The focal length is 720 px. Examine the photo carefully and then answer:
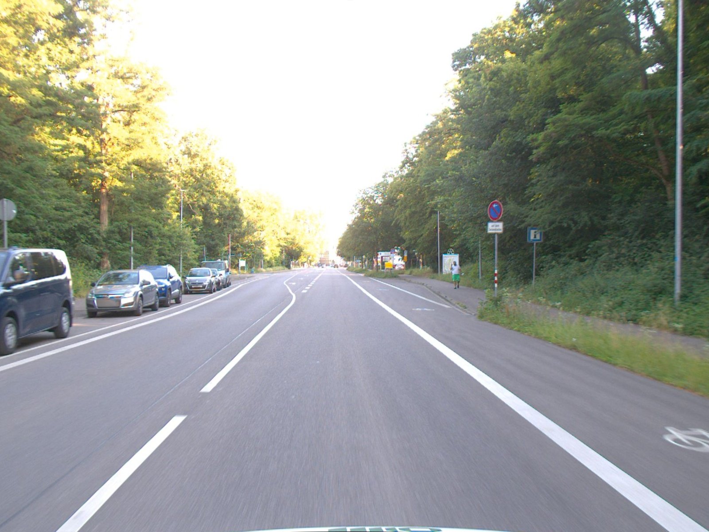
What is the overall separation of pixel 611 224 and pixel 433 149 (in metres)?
43.9

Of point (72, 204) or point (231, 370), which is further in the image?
point (72, 204)

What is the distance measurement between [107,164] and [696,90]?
34.5 metres

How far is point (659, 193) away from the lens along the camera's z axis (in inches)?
1150

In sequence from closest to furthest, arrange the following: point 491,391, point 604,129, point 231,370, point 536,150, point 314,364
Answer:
point 491,391, point 231,370, point 314,364, point 604,129, point 536,150

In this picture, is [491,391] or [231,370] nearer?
[491,391]

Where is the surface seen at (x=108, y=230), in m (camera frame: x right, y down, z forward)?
(-14.72, -2.03, 42.64)

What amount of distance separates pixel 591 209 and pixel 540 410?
2274 cm

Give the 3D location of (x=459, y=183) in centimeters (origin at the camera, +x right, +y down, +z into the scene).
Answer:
(547, -408, 3731)

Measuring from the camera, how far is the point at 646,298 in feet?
67.0

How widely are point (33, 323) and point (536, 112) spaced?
27634mm

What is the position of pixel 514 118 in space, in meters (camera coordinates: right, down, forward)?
(7.42, -6.54, 33.23)

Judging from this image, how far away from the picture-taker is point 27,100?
26831 mm

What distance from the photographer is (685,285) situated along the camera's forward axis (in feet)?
64.8

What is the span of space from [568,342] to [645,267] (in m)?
10.7

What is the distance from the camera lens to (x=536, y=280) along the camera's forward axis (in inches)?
1230

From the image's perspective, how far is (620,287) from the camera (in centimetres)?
2258

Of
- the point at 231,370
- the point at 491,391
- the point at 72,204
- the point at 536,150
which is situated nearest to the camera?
the point at 491,391

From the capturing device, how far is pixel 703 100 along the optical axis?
22119 millimetres

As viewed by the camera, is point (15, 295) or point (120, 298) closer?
point (15, 295)

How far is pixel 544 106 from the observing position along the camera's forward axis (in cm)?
3239

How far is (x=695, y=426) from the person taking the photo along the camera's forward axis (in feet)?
24.1

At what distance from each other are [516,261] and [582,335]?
23.9 meters
